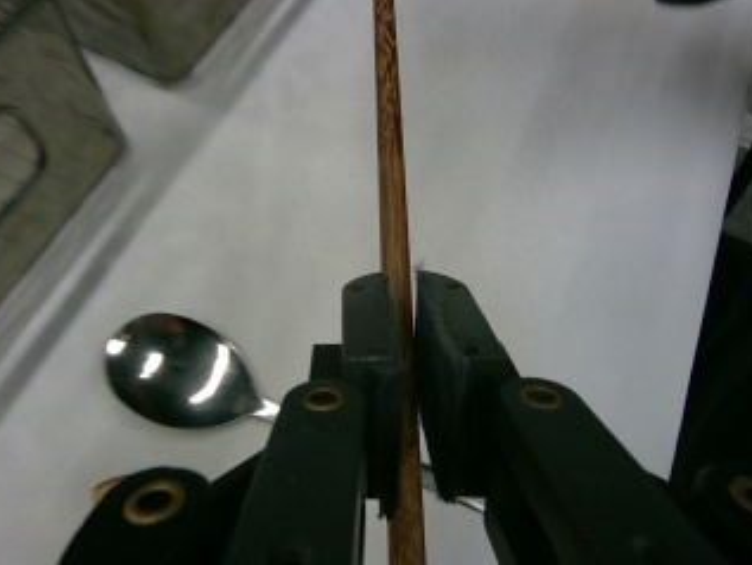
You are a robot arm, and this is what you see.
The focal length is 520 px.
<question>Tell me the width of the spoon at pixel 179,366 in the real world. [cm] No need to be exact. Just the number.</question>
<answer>5</answer>
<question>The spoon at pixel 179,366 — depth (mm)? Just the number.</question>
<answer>173</answer>
